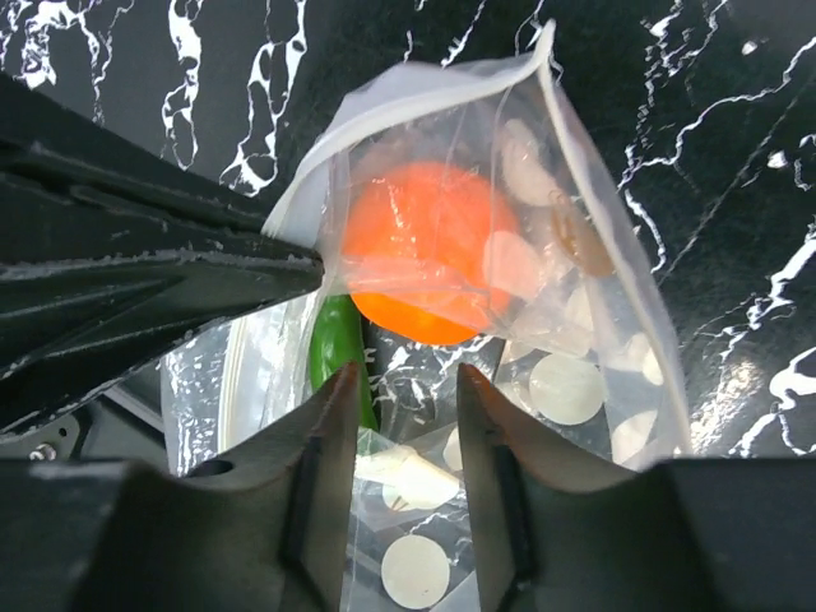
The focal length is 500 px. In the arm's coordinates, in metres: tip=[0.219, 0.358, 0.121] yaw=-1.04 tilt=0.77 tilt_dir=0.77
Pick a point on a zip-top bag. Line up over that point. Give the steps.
Zip-top bag: pixel (580, 383)
Where the gripper would land: (458, 322)
Error right in the image ≈ 0.060 m
Error up in the image ≈ -0.027 m
Image right, in the arm's axes = (cos(yaw), sin(yaw)) = (cos(-1.04), sin(-1.04)) = (0.506, -0.862)
Image up, in the arm's axes = (-sin(yaw), cos(yaw)) = (0.862, 0.506)
Move = error right * image right + error up * image up = 0.060 * (0.506, -0.862) + (-0.027) * (0.862, 0.506) = (0.007, -0.065) m
Target = tip + move = (0.219, 0.358) + (0.007, -0.065) = (0.226, 0.293) m
Distance to move = sqrt(0.007^2 + (-0.065)^2) = 0.065 m
Lined up before the move (within 0.02 m)? 0.065 >= 0.02, so no
